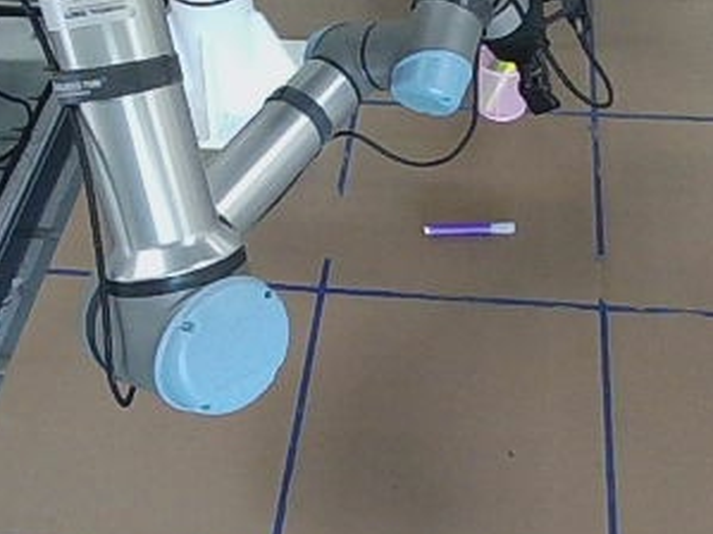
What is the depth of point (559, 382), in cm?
117.1
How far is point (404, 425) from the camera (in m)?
1.13
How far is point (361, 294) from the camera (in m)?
1.26
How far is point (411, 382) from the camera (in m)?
1.17
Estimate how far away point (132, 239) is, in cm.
67.5
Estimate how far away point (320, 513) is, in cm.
106.2
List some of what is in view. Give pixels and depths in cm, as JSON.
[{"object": "purple highlighter pen", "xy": [485, 230], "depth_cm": 131.6}, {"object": "pink mesh pen holder", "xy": [497, 103], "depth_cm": 143.5}]
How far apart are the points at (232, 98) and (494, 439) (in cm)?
71.8
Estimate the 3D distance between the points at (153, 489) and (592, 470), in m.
0.54
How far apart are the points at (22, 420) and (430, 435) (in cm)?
52.5
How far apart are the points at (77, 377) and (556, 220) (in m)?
0.72
